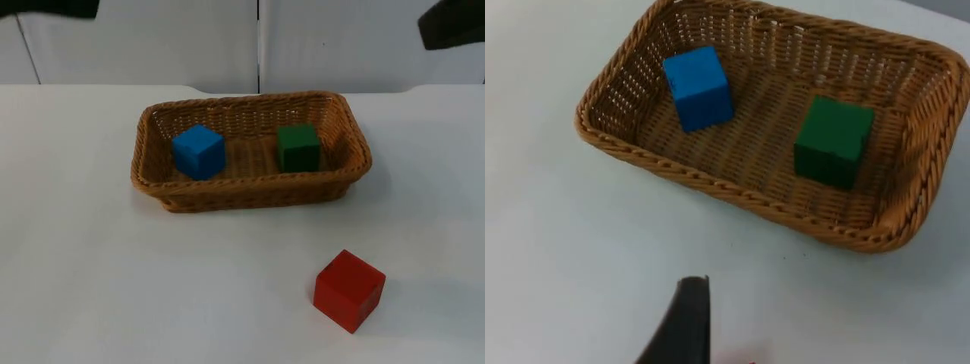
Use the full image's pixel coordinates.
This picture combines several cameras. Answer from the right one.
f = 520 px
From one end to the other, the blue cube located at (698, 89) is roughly 7.0cm.
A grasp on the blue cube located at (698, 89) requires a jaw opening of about 4.9cm.
